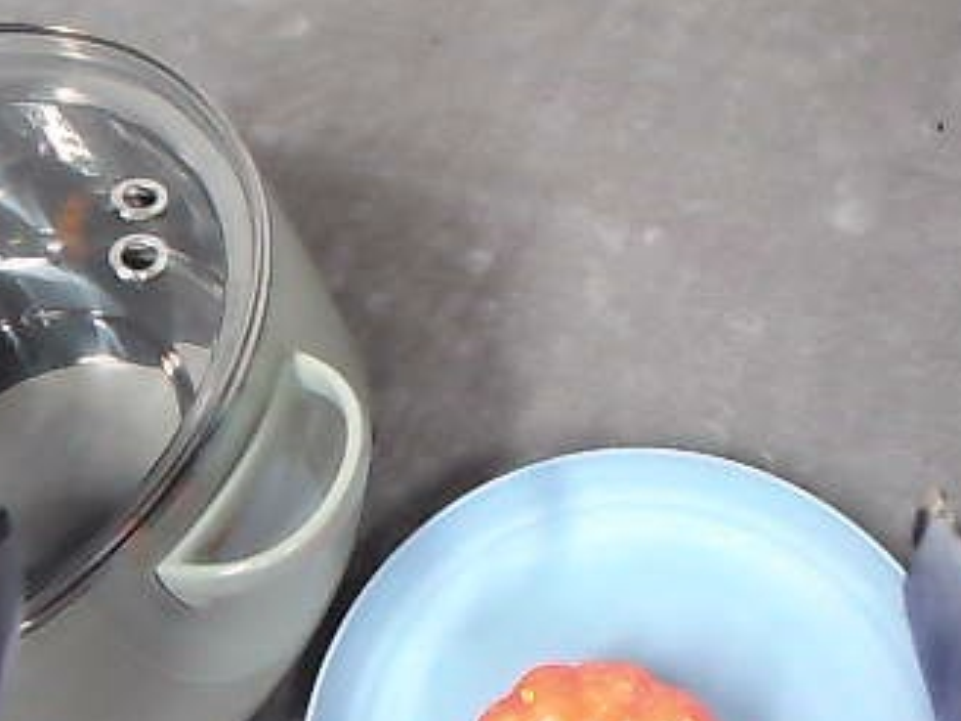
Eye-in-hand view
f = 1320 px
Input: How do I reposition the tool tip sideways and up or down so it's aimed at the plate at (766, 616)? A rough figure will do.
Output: Along its own axes, the gripper should go toward the plate at (766, 616) by 0.10 m to the right and 0.18 m down.
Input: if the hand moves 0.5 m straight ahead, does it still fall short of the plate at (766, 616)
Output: No
